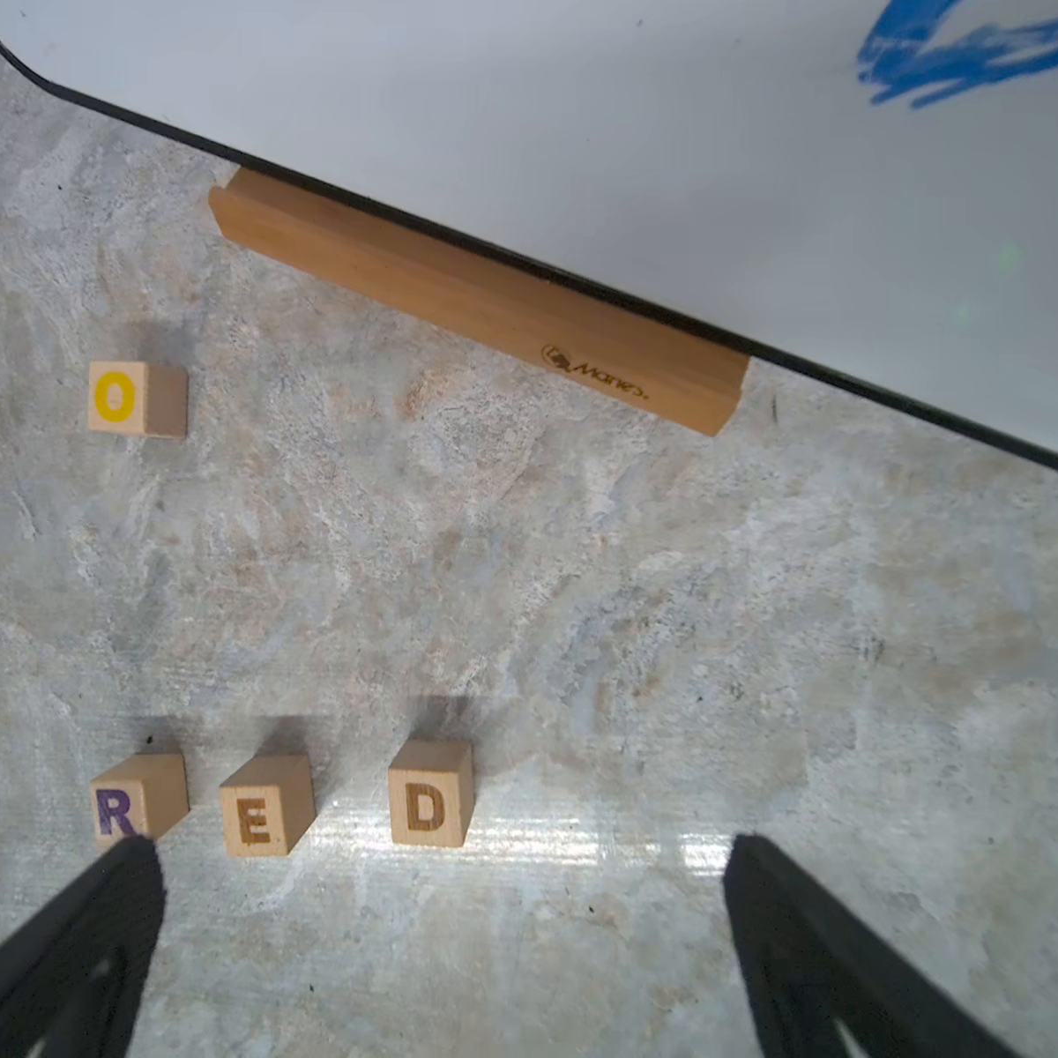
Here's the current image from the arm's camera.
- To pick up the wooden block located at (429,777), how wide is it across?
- 3.5cm.
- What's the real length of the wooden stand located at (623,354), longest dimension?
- 19.1cm.
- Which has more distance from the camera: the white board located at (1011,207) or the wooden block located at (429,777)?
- The wooden block.
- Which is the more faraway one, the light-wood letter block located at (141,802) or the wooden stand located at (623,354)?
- The light-wood letter block.
